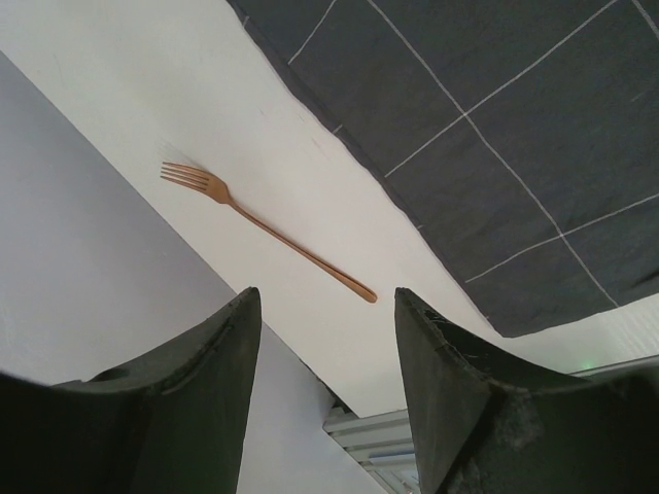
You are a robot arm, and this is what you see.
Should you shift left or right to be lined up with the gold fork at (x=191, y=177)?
Left for the gold fork at (x=191, y=177).
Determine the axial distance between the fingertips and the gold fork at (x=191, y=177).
Something like 191mm.
